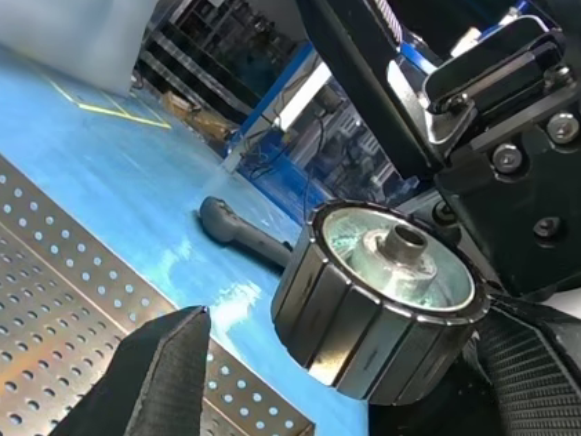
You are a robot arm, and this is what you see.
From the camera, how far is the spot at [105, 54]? Its depth is about 0.904 m.
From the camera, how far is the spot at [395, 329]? Its depth is about 0.089 m.
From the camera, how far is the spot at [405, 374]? Its depth is about 0.094 m.
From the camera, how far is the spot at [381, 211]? Its depth is about 0.111 m.
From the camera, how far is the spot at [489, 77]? Its depth is about 0.135 m.
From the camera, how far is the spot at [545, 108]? Its depth is about 0.109 m.
